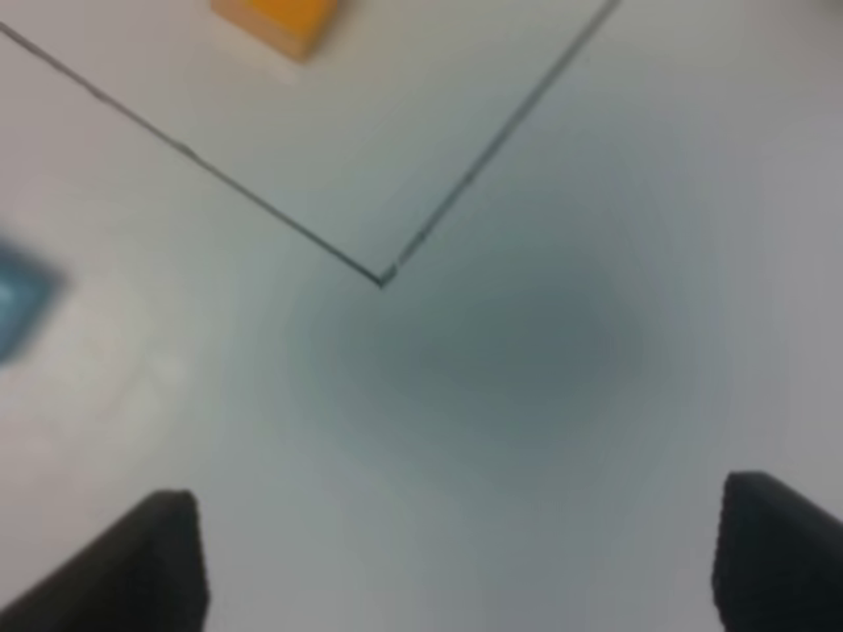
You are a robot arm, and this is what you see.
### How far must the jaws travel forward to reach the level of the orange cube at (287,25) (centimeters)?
23.2 cm.

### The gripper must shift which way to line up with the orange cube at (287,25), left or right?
Left.

